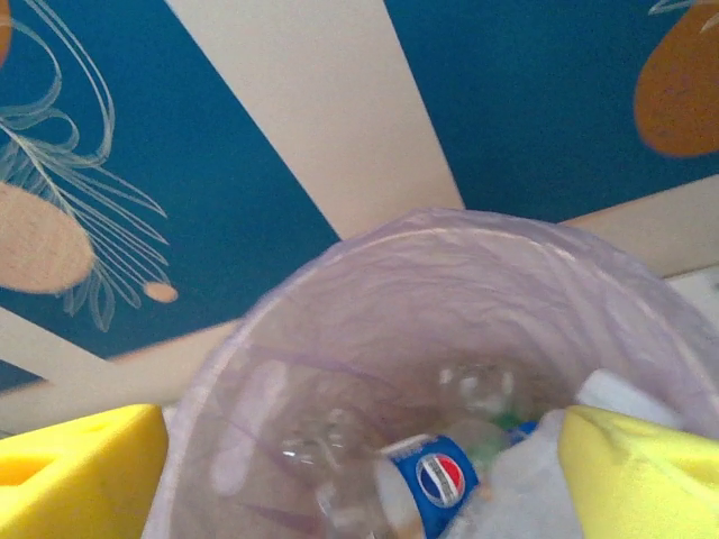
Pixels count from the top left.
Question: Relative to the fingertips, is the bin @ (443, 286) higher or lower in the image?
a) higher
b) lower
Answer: a

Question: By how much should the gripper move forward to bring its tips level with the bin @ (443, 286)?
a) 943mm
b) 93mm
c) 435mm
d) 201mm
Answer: d

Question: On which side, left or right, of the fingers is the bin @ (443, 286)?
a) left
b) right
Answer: b

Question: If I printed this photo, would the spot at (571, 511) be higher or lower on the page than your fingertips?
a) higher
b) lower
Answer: b

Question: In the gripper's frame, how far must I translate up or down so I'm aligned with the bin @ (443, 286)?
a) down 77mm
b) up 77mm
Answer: a

